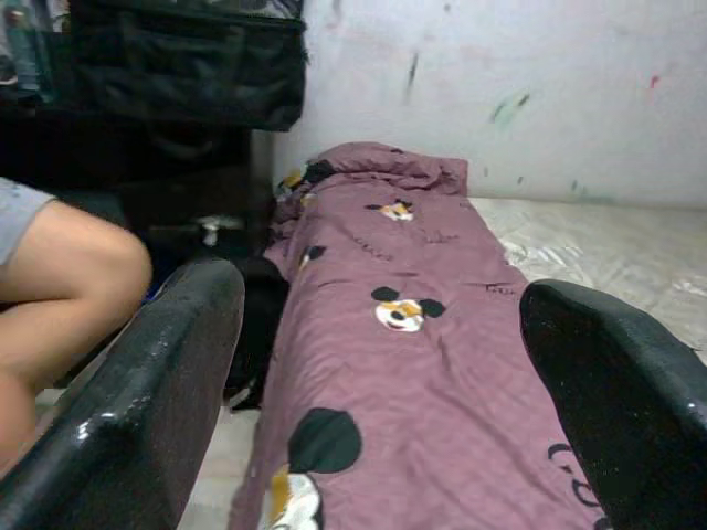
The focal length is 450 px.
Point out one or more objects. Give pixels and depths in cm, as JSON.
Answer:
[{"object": "blanket", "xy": [408, 331], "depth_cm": 74.3}]

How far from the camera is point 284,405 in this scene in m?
0.653

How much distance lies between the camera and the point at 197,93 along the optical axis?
2.925 ft

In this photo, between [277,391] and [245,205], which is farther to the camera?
[245,205]

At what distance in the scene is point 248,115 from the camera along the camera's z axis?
0.925 metres

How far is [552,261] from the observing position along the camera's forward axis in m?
1.064

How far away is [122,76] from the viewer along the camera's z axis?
87.6 cm

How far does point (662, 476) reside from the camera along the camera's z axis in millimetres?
61

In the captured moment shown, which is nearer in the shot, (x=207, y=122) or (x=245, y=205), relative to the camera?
(x=207, y=122)

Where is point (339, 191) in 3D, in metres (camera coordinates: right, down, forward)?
(-0.036, -0.201, 1.269)

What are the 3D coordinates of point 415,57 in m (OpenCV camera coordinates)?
(0.182, -0.585, 1.278)

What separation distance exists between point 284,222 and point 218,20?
61.1 cm

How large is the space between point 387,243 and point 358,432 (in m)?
0.530

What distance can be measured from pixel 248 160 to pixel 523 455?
79.4cm

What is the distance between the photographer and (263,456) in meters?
0.671

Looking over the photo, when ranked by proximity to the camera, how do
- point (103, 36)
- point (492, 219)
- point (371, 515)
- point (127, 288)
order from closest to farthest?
1. point (371, 515)
2. point (127, 288)
3. point (103, 36)
4. point (492, 219)

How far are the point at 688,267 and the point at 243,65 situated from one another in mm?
1137

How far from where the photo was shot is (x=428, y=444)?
537 millimetres
